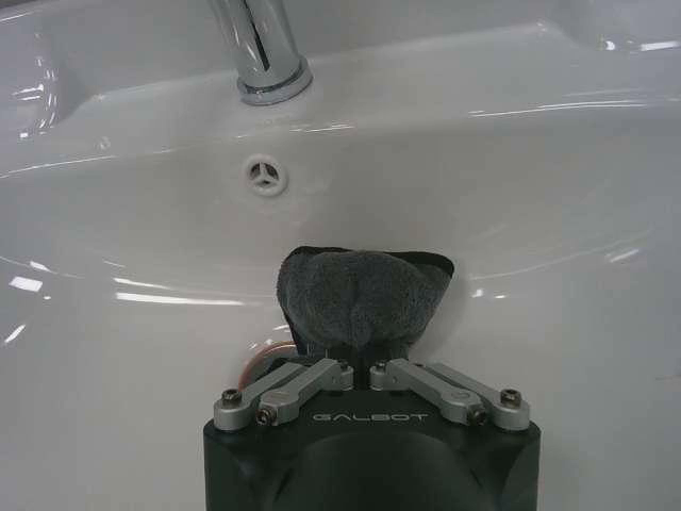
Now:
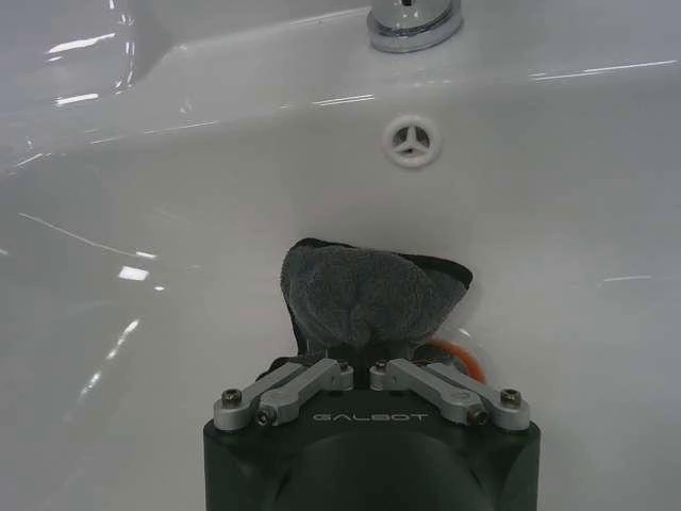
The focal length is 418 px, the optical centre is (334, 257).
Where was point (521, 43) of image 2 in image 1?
[349, 98]
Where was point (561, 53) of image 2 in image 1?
[375, 107]
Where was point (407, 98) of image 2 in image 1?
[260, 140]
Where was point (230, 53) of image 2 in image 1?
[136, 103]
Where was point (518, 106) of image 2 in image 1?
[344, 147]
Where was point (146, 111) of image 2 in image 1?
[60, 149]
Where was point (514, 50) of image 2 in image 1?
[343, 104]
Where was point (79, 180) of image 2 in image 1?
[0, 206]
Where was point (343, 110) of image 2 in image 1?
[213, 149]
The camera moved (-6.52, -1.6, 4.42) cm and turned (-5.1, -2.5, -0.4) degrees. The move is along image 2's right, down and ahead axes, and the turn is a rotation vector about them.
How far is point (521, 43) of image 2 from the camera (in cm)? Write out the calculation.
Same point in image 1: (349, 98)
Lens distortion: small
Corrected for the turn = (349, 98) rotated by (5.1, 2.5, 0.4) degrees = (370, 53)
Disparity in x = 370 − 521 = -151 px
Pixels from centre = 370 − 334 = 36 px
Depth = (focal length × move right − pixels from centre × move ahead) ÷ disparity = (418 × (-6.52) − 36 × 4.42) ÷ (-151) = (-2725.36 − 159.12) ÷ (-151) = -2884.48 ÷ (-151) = 19.1 cm
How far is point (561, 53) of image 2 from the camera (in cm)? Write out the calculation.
Same point in image 1: (375, 107)
Lens distortion: small
Corrected for the turn = (375, 107) rotated by (5.1, 2.5, 0.4) degrees = (397, 63)
Disparity in x = 397 − 561 = -164 px
Pixels from centre = 397 − 334 = 63 px
Depth = (focal length × move right − pixels from centre × move ahead) ÷ disparity = (418 × (-6.52) − 63 × 4.42) ÷ (-164) = (-2725.36 − 278.46) ÷ (-164) = -3003.82 ÷ (-164) = 18.3 cm
